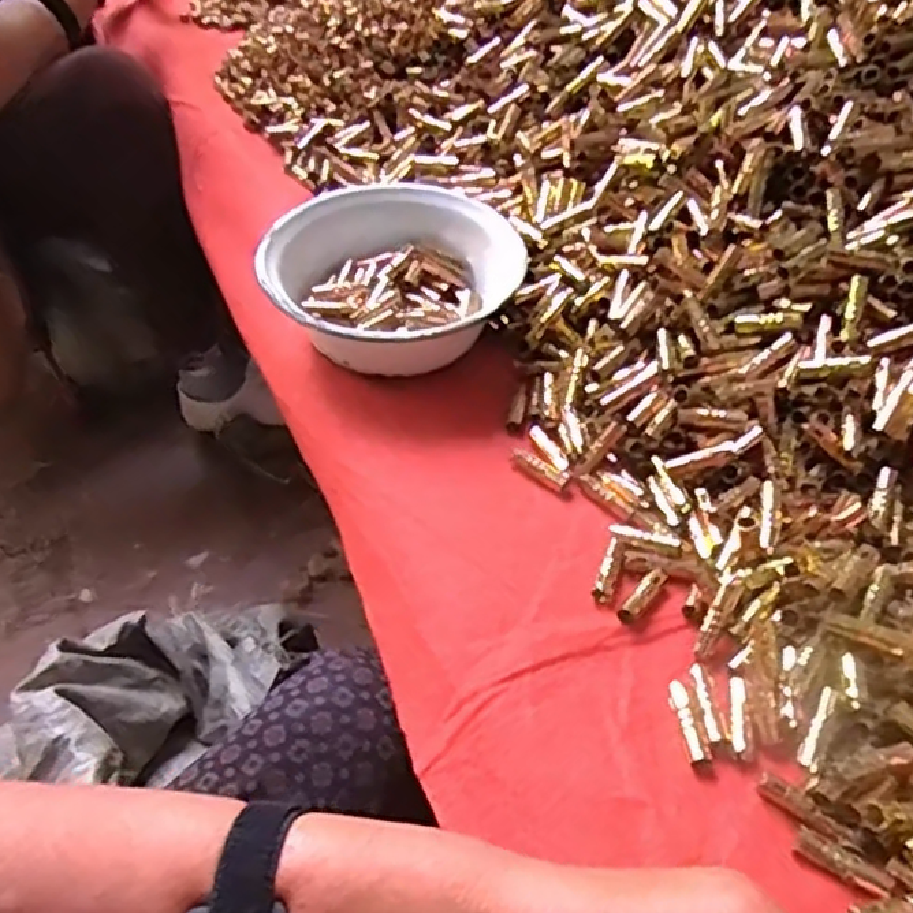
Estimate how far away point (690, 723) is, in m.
0.409
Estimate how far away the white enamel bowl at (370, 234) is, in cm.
62.0
